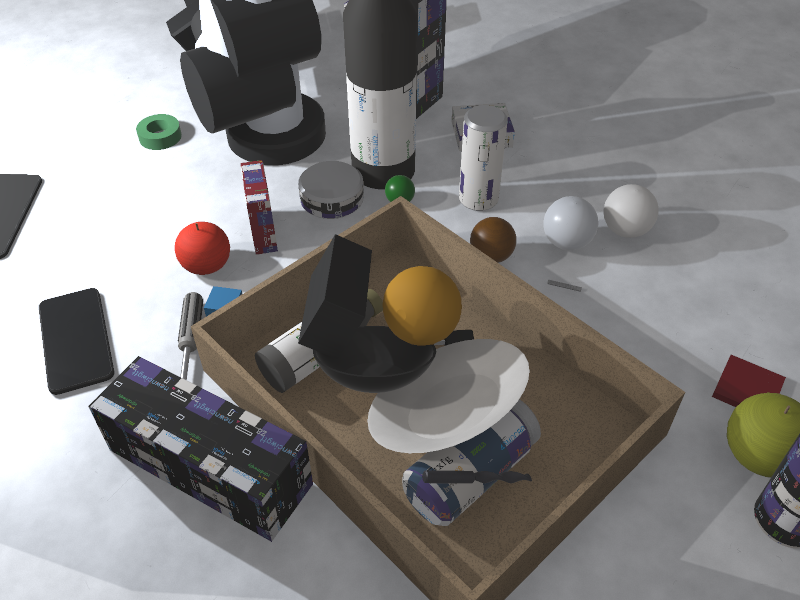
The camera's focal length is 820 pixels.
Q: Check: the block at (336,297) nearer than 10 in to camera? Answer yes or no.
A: no
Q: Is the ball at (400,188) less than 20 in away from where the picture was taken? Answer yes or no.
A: no
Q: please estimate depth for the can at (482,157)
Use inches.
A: The camera is 39.9 in from the can at (482,157).
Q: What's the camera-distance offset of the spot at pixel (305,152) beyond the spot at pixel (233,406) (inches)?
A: Something like 14.6 in.
